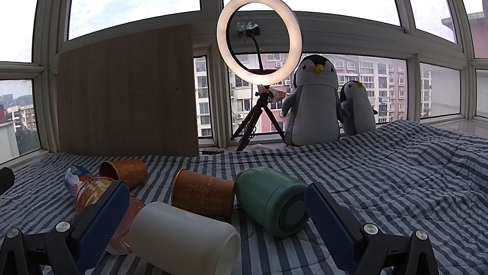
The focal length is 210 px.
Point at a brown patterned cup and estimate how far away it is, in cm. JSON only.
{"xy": [203, 192], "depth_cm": 28.0}
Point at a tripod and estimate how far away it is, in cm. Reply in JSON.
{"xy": [262, 101], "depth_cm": 58.7}
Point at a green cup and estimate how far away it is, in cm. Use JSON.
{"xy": [275, 200], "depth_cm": 21.8}
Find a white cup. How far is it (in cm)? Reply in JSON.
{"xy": [185, 243], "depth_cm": 15.7}
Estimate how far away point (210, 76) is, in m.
0.671
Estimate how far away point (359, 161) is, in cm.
40.9
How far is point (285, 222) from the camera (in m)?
0.219
